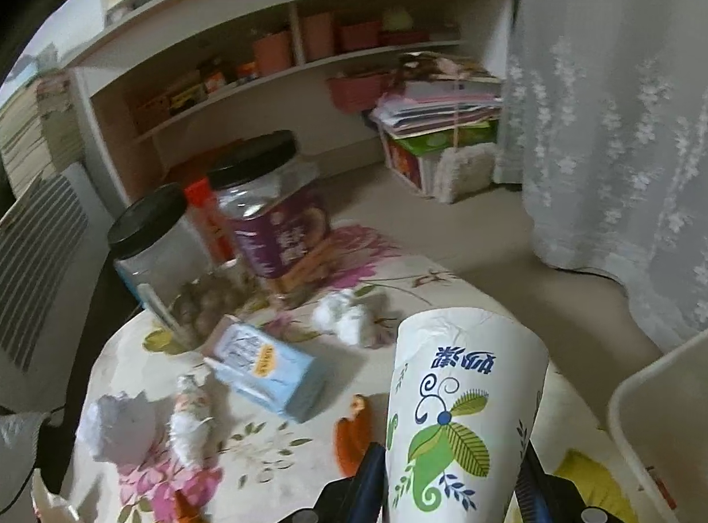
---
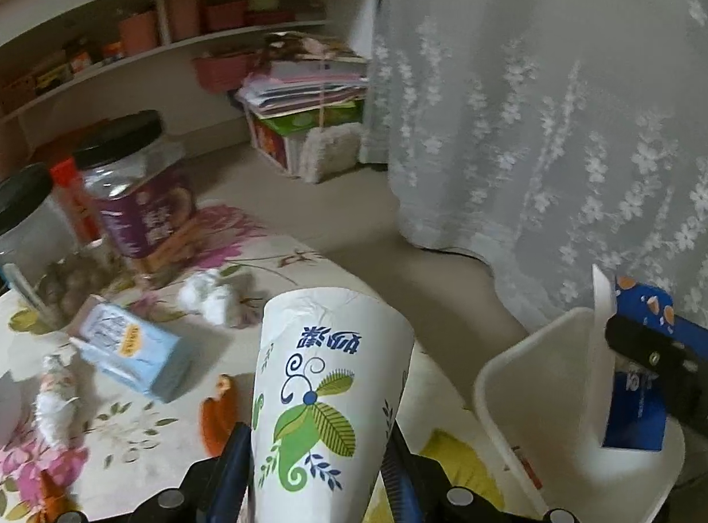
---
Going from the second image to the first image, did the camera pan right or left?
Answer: left
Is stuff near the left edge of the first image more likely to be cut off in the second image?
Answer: yes
